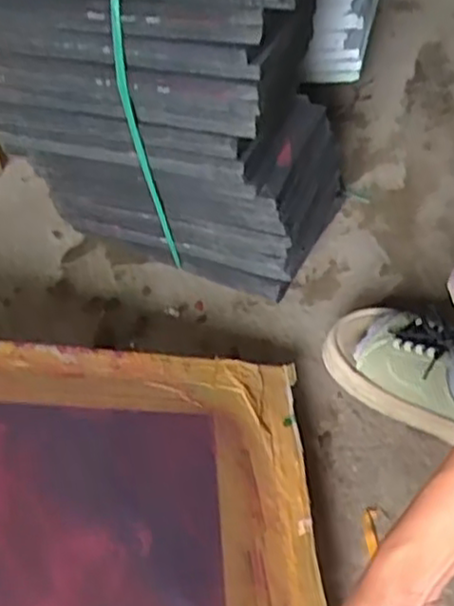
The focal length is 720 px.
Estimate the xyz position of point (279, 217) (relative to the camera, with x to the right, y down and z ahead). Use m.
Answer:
(0.050, -0.082, 0.688)

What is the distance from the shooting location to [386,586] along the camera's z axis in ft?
1.176

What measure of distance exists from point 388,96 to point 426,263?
0.354m

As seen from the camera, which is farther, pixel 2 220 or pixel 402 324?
pixel 2 220

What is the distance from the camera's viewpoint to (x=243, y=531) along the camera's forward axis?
0.546m

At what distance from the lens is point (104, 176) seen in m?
0.743

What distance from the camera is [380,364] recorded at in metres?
0.638

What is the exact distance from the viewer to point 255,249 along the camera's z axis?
0.731m

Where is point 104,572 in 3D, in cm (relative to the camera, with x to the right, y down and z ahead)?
(-8.5, 18.7, 50.3)

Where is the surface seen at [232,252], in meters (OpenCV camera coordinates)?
(0.006, -0.053, 0.754)

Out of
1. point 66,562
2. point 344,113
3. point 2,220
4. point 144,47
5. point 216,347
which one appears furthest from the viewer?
point 344,113

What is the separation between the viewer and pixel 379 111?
1.032 metres

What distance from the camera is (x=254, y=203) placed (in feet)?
2.257

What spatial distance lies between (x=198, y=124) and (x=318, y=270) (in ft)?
0.775

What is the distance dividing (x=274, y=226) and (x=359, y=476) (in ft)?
0.811

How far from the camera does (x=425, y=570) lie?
1.191ft

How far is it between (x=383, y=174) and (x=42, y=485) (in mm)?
595

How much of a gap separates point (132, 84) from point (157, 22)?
5.8 cm

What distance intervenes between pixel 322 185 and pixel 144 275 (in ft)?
0.733

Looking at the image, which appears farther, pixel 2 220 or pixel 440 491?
pixel 2 220

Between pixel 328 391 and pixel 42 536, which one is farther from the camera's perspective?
pixel 328 391

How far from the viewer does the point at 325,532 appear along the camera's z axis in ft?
1.936

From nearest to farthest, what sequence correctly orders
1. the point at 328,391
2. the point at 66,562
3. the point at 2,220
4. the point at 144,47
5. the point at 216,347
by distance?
the point at 66,562 < the point at 144,47 < the point at 328,391 < the point at 216,347 < the point at 2,220
